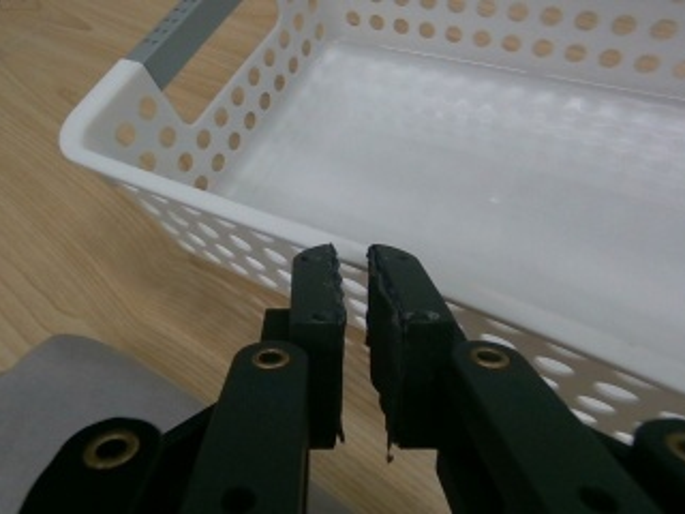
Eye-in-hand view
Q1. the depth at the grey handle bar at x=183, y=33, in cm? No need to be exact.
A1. 18 cm or so.

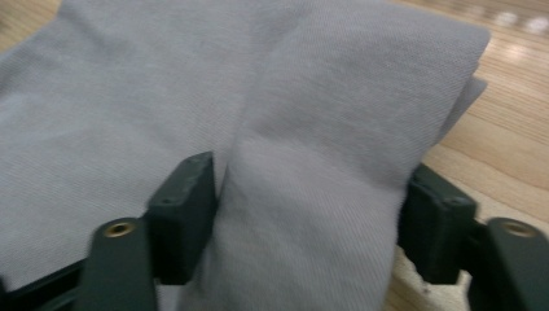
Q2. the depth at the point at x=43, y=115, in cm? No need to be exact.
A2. 12 cm or so.

